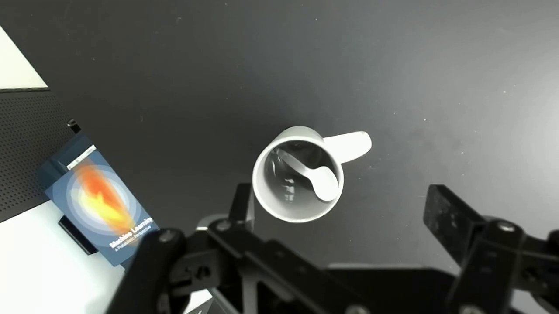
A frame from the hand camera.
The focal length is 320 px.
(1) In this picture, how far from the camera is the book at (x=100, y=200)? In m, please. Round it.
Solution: 0.71 m
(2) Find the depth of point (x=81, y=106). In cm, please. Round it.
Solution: 43 cm
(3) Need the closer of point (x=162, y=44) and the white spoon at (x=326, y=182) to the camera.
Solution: the white spoon at (x=326, y=182)
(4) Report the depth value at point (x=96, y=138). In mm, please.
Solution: 436 mm
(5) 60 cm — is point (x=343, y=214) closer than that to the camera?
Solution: yep
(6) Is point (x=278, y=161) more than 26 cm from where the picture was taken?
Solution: yep
